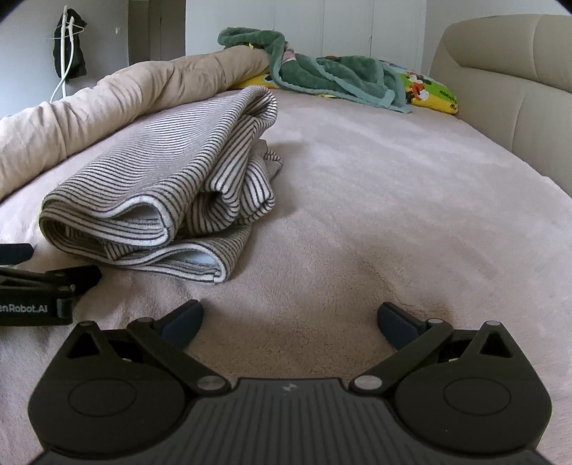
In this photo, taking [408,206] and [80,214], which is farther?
[408,206]

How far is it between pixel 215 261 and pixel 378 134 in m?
0.40

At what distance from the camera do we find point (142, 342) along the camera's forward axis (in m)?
0.07

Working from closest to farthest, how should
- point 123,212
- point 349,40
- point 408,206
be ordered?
point 123,212
point 408,206
point 349,40

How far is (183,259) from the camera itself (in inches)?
6.09

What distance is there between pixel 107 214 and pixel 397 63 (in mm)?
2481

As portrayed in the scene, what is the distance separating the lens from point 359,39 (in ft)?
5.64

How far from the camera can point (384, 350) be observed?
0.396 feet

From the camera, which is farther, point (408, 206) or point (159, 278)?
point (408, 206)

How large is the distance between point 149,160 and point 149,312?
10.8 cm

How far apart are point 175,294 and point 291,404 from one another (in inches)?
4.66

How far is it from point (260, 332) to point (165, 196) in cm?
8.2

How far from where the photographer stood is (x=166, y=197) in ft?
0.39

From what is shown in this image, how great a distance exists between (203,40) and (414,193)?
2552 millimetres

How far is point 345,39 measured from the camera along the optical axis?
1.74 meters

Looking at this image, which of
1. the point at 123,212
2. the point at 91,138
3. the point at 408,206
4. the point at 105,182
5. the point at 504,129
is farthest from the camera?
the point at 504,129

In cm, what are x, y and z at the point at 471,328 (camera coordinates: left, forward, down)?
(-10.5, 12.5, 5.0)

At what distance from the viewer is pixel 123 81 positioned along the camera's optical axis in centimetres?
46.3

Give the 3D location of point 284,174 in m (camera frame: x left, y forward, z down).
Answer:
(0.007, 0.273, -0.072)

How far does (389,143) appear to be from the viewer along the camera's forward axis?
394 mm

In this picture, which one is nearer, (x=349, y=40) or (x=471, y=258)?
(x=471, y=258)

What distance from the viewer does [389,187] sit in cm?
26.2

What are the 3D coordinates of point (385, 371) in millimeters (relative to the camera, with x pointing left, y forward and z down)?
(-24, 61, 33)
